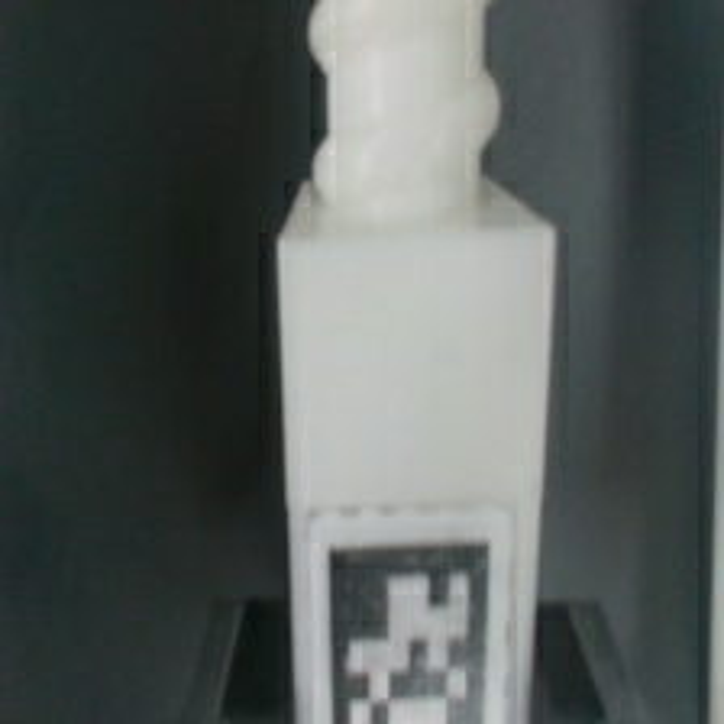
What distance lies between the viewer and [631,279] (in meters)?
0.091

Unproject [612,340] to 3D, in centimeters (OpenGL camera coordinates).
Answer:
(4.5, 0.2, -9.3)

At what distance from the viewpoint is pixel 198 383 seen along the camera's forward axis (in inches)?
3.49

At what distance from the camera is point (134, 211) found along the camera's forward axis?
8.3cm

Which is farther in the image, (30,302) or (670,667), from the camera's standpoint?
(670,667)

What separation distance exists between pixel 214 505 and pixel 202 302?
0.85 inches

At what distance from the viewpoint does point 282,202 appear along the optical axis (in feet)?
0.277

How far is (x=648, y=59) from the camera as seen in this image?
3.36 inches

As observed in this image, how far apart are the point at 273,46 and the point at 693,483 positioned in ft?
0.295

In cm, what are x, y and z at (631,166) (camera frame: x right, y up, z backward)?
(4.5, 1.8, -8.8)

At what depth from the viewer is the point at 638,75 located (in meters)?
0.086

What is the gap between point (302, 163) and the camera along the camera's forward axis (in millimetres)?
84

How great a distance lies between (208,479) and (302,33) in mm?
46

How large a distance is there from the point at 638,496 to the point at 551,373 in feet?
0.077

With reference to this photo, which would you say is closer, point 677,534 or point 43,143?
point 43,143

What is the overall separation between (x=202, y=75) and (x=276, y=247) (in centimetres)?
1.9

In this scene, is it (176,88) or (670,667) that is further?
(670,667)

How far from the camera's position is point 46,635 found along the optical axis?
0.095 m

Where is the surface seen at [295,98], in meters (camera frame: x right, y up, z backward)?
(-0.011, 0.023, -0.081)

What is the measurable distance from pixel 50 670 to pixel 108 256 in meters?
0.048

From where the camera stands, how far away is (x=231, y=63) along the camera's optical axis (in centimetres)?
8.0
